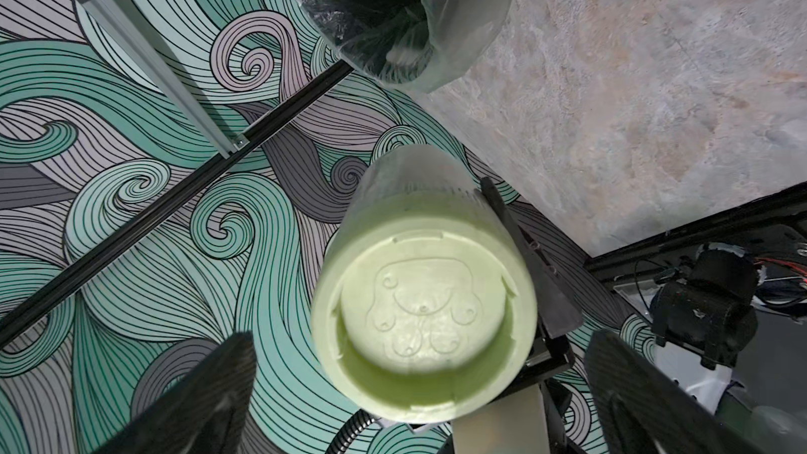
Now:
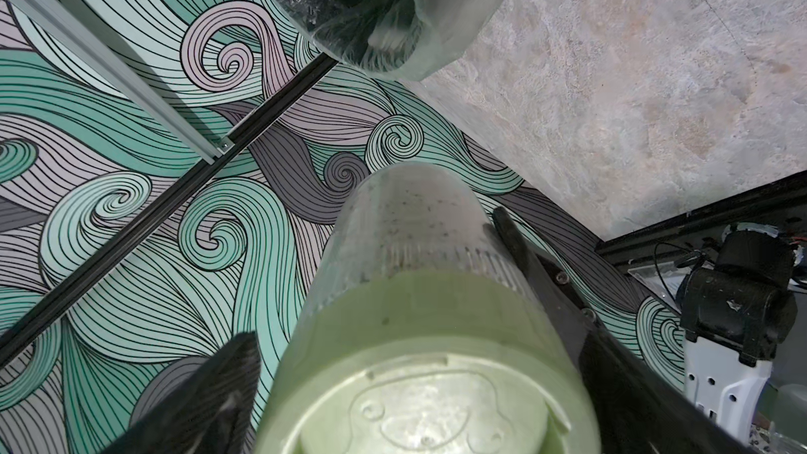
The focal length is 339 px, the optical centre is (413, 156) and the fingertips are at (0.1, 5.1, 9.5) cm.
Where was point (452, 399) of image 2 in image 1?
[442, 278]
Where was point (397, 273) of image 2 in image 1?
[412, 192]
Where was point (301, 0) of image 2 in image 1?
[331, 18]
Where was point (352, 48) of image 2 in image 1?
[373, 62]
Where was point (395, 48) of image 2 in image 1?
[410, 65]
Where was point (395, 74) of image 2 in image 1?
[408, 87]
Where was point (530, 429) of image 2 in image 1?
[493, 309]
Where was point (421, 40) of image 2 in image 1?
[431, 60]
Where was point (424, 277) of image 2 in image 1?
[429, 193]
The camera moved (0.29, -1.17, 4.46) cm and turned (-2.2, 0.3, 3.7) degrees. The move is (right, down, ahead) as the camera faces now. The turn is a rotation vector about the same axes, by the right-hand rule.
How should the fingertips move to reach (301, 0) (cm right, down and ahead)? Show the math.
Match in image 1: (331, 18)
Lens distortion: small, but non-square pixels can throw off triangulation
Depth ≈ 27.0 cm
Right of the camera ≈ -9.0 cm
Down from the camera ≈ -11.7 cm
From the fingertips = (right, down, depth) - fingertips = (-9.0, -11.7, 27.0) - (0.1, 5.1, 9.5) = (-9.1, -16.8, 17.5) cm
Between the fingers? no
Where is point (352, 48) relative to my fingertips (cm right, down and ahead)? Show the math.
Match in image 1: (373, 62)
Lens distortion: small
Without the rotation = (373, 62) rotated by (2.2, -0.3, -3.7) degrees = (364, 51)
Disparity in x = 364 - 352 = 12 px
Pixels from centre = 364 - 413 = -49 px
Depth = (focal length · move right - pixels from centre · move ahead) / disparity = (339 · 0.29 - (-49) · 4.46) / 12 = (98.31 - (-218.54)) / 12 = 316.85 / 12 = 26.4 cm
Right of the camera ≈ -4.8 cm
Down from the camera ≈ -7.9 cm
From the fingertips = (right, down, depth) - fingertips = (-4.8, -7.9, 26.4) - (0.1, 5.1, 9.5) = (-4.9, -13.0, 16.9) cm
Between the fingers? no
